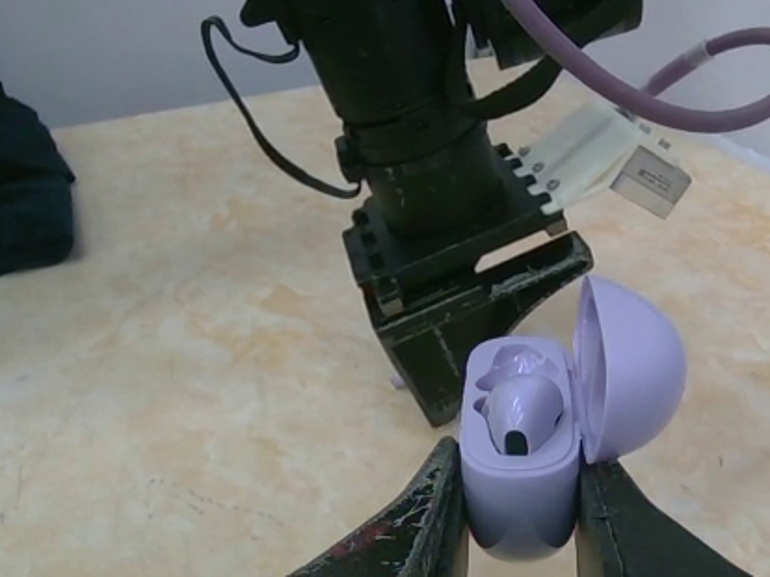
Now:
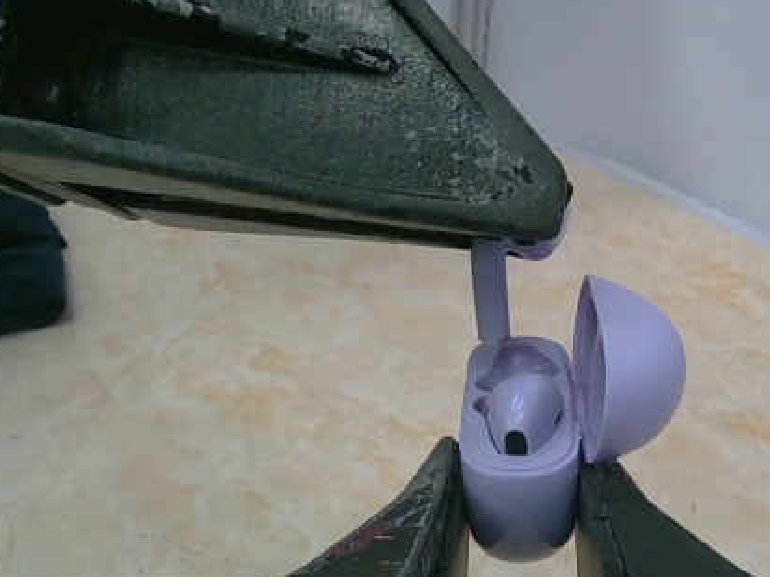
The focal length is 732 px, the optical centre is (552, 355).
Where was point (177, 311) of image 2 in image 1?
[188, 250]
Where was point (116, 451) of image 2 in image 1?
[125, 393]
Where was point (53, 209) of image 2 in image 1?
[60, 141]
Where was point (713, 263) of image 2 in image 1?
[745, 205]
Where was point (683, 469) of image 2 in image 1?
[710, 421]
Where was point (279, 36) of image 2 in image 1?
moved
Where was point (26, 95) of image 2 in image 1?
moved
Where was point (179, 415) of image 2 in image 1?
[189, 358]
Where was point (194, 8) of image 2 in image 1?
moved
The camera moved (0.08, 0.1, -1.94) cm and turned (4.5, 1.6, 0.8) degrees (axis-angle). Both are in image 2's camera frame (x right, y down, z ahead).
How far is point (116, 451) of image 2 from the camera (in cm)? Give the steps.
In image 1: (125, 393)
Lens distortion: small
Corrected for the turn = (125, 393) rotated by (-4.5, -1.6, -0.8) degrees = (95, 458)
Parallax in x = 95 - 116 = -21 px
Pixels from centre = 95 - 552 = -457 px
Depth = (focal length × move right - pixels from centre × move ahead) / parallax = (732 × 0.08 - (-457) × (-1.94)) / (-21) = (58.56 - 886.58) / (-21) = -828.02 / (-21) = 39.4 cm
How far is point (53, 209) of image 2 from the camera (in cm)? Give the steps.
In image 1: (60, 141)
Lens distortion: too large to triangulate
Depth by eye ≈ 60.1 cm
